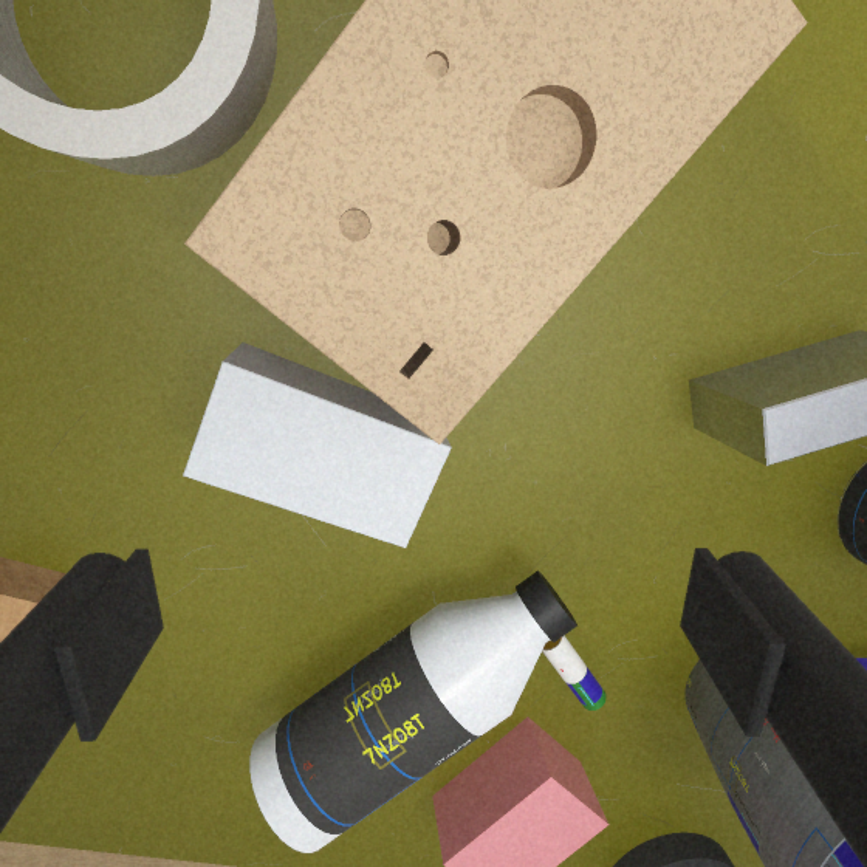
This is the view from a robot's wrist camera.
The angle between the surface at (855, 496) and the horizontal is 89°.
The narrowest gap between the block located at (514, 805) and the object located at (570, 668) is 3 centimetres.
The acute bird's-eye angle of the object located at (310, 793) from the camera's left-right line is 36°.
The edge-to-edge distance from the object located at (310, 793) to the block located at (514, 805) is 5 centimetres.
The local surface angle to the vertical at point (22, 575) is 0°.
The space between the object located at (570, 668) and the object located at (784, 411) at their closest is 12 centimetres.
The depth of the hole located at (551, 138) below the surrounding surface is 1 centimetre.
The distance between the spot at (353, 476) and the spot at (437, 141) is 12 centimetres.
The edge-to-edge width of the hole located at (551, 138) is 3 centimetres.
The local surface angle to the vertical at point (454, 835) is 0°.
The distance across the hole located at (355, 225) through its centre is 1 centimetre.
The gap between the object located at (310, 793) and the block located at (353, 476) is 5 centimetres.
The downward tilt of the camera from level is 71°.
